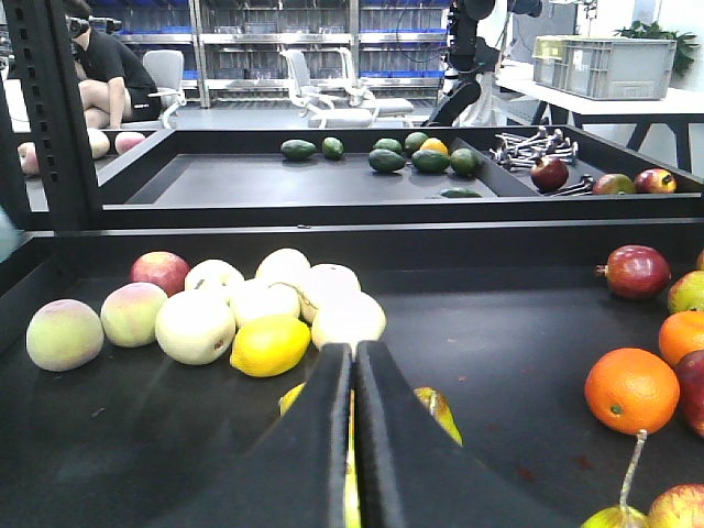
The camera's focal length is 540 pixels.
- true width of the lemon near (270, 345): 3.2 inches
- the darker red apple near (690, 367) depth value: 20.0 inches
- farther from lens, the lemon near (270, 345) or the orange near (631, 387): The lemon
